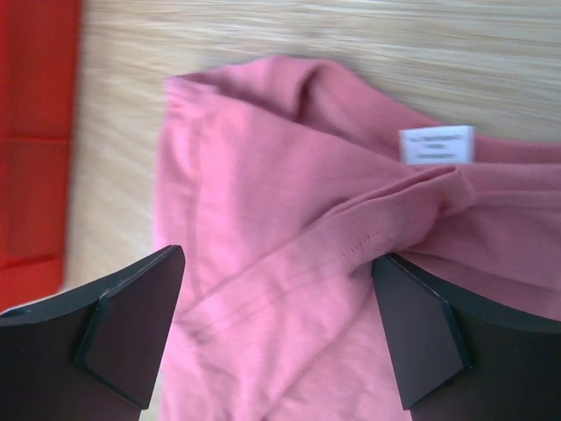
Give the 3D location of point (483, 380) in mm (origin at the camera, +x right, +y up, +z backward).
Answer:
(40, -34, -67)

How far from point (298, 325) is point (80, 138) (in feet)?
1.045

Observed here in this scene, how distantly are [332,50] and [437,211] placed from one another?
0.304 ft

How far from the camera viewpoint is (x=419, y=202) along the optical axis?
129mm

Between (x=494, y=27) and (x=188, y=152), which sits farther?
(x=188, y=152)

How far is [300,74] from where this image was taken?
0.548ft

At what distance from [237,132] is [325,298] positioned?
0.096m

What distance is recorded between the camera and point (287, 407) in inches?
7.35

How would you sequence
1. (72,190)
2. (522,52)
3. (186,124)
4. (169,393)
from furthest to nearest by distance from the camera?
(72,190) > (169,393) > (186,124) > (522,52)

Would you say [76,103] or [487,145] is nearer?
[487,145]

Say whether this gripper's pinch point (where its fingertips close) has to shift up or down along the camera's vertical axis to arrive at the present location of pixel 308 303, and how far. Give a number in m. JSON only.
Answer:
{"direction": "down", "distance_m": 0.028}

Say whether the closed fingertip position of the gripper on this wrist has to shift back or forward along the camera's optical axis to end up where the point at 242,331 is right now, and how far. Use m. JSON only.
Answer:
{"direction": "forward", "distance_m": 0.046}

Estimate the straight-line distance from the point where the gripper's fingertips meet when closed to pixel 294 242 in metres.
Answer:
0.017

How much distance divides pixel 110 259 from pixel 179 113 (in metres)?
0.201

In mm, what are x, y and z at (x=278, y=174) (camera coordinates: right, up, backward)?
(-2, 18, -173)

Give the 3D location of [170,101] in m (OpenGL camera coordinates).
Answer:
(-0.070, 0.069, -0.215)

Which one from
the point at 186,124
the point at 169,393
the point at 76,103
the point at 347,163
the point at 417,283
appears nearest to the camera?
the point at 417,283

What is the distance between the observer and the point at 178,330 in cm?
22.1

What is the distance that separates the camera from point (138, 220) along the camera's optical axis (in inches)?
11.75

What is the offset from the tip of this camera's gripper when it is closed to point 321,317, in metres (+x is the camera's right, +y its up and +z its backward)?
(0.022, -0.034, -0.015)

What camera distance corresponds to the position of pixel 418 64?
14.2cm

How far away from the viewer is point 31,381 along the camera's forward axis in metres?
0.062

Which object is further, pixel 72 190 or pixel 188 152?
pixel 72 190

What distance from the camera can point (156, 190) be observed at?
0.224 meters

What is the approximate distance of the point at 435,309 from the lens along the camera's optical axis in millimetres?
87

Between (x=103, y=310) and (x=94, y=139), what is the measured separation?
308 millimetres

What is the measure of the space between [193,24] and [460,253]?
0.702 ft
